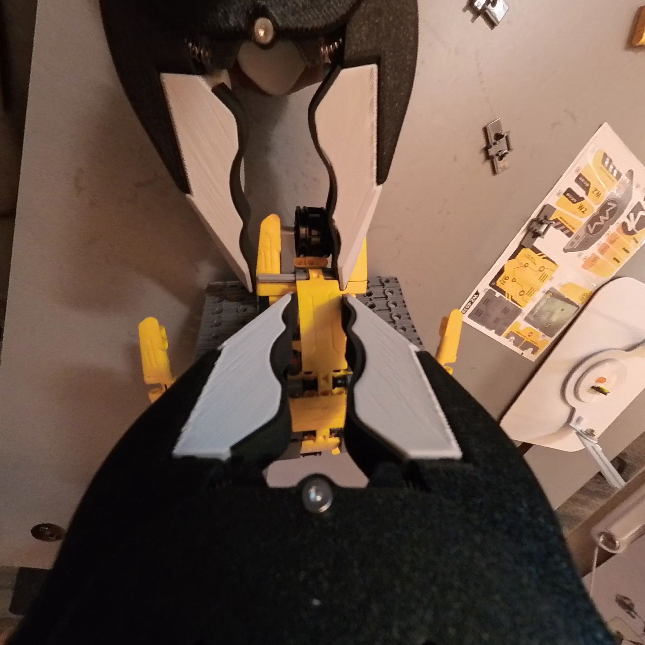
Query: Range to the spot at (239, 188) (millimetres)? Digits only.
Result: 134
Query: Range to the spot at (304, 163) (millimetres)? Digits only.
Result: 208
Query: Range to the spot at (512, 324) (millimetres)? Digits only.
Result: 291
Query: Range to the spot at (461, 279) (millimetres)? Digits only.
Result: 263
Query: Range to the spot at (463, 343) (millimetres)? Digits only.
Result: 294
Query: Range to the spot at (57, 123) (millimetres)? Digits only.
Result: 180
